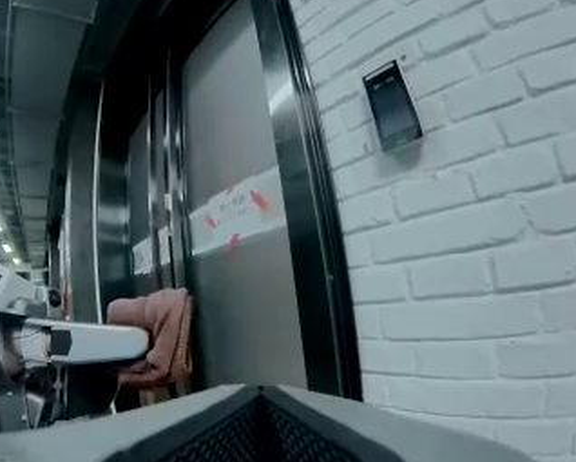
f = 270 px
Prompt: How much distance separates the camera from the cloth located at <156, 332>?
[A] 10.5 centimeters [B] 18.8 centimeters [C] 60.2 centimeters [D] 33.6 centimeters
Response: [B] 18.8 centimeters

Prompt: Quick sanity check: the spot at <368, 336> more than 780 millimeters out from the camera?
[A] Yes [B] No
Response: [B] No

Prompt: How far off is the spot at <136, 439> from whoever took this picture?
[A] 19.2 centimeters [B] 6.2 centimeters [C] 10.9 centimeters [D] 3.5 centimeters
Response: [B] 6.2 centimeters

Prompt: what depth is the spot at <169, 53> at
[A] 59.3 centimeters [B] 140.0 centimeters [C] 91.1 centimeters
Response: [B] 140.0 centimeters

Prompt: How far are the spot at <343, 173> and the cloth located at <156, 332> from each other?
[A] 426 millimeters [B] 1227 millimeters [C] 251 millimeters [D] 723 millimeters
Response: [A] 426 millimeters

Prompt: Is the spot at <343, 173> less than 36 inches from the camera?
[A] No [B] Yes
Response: [B] Yes

